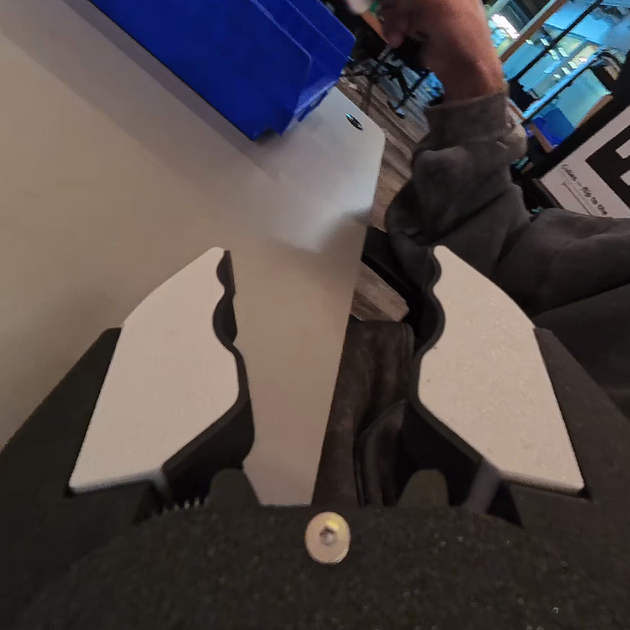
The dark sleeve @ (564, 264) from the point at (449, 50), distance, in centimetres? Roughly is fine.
23
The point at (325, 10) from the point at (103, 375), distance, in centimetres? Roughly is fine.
52
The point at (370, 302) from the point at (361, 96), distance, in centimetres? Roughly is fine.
238
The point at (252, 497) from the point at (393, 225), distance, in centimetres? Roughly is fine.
40
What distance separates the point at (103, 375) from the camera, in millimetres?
81
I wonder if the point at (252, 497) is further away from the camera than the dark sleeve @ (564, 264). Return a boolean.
false
